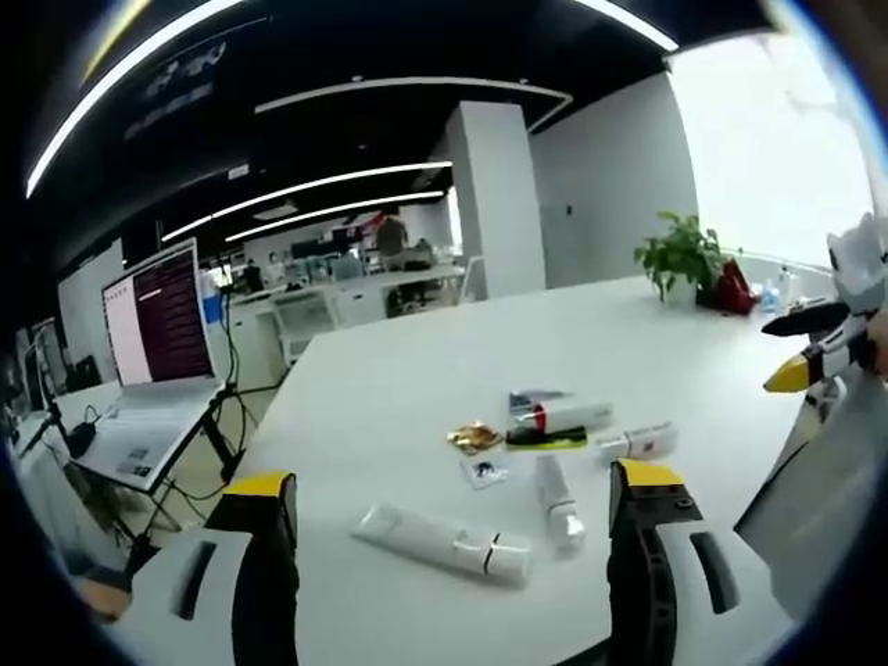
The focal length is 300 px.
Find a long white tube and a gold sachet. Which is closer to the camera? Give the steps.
Long white tube: pixel (444, 541), depth: about 23.4 cm
Gold sachet: pixel (475, 437), depth: about 41.7 cm
Comparison: 23.4 < 41.7
Closer to the camera: long white tube
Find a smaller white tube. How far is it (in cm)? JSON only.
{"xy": [558, 502], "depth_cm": 24.7}
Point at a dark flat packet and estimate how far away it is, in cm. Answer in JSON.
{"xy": [544, 440], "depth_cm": 38.3}
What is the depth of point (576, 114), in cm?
251.8
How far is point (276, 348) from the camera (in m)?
2.350
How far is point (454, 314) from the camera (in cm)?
115.8
